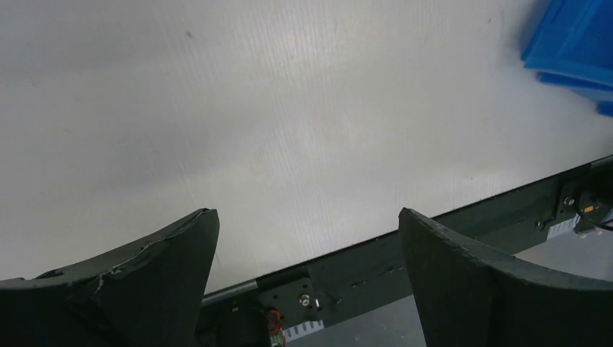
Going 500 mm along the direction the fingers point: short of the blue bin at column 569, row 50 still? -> no
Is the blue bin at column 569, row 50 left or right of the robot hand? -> right
